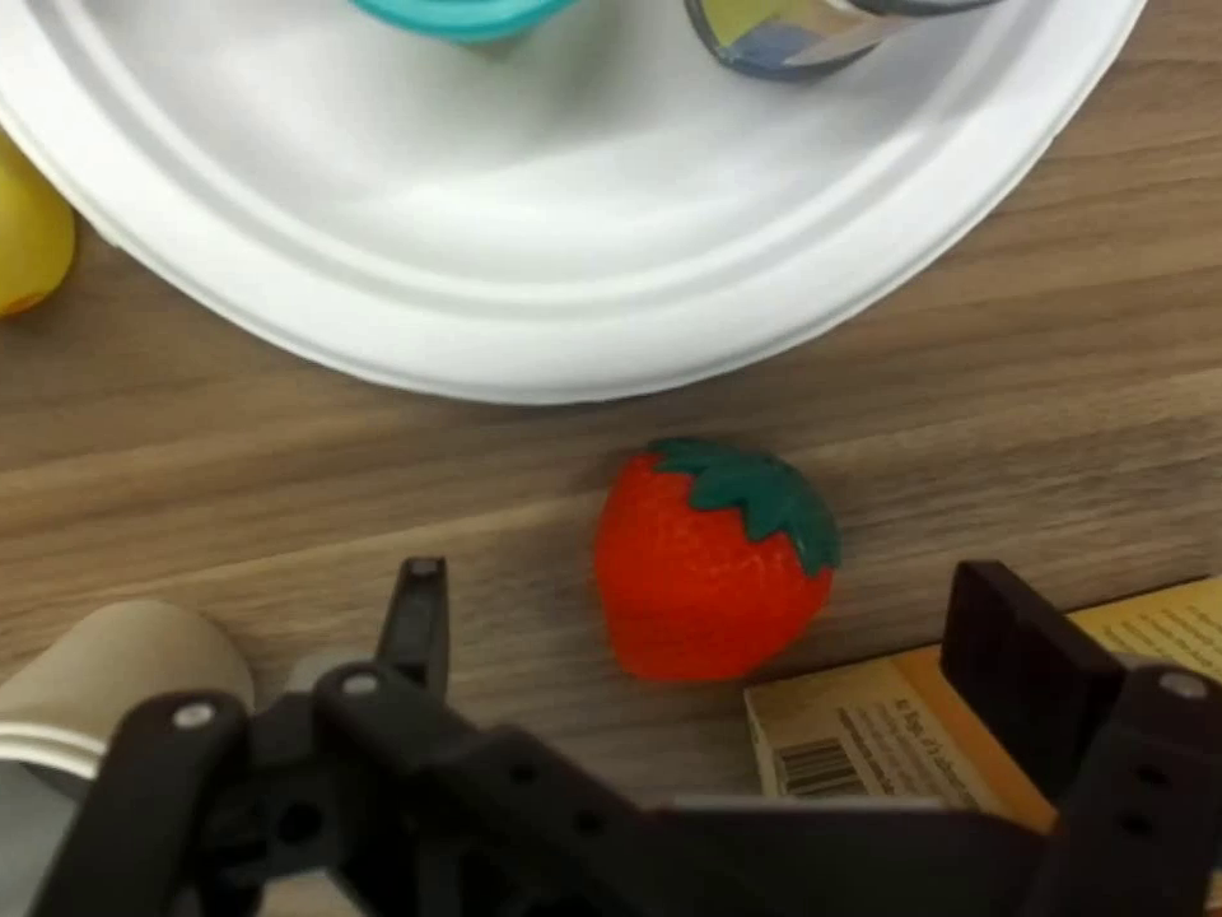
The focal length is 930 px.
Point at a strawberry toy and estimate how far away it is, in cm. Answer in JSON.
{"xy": [716, 543], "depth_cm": 16.3}
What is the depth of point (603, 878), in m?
0.077
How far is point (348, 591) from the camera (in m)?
0.207
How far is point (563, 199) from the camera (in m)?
0.178
